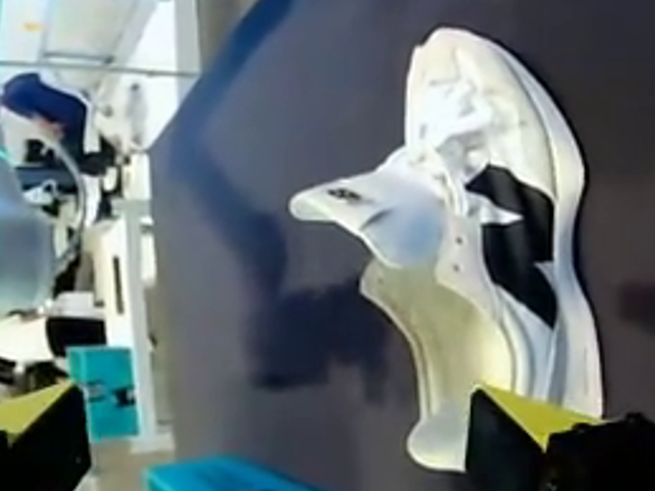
* **the shoe at column 476, row 236 z-depth (centimetres):** 28.4
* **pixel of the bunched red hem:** not in the image
